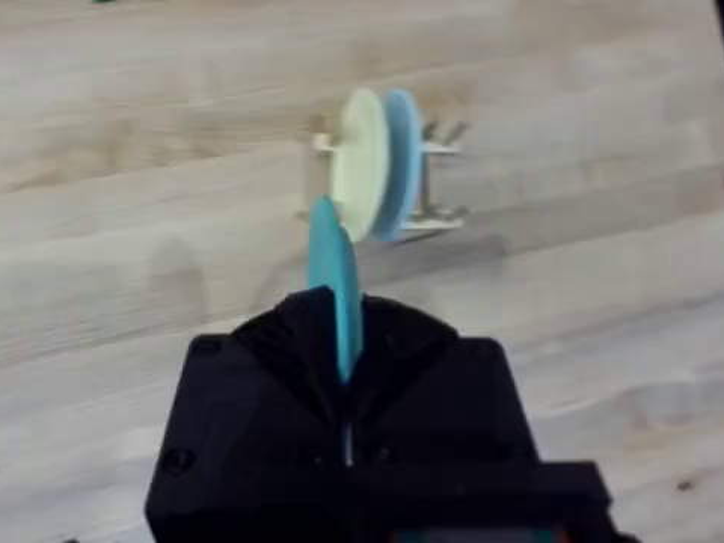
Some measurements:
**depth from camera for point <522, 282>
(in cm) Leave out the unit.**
50.3

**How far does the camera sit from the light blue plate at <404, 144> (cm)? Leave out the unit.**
38.3

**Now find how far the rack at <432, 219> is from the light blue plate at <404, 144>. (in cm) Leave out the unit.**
11.1

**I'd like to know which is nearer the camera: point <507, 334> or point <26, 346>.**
point <26, 346>

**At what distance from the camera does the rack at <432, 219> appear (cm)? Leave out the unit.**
48.0

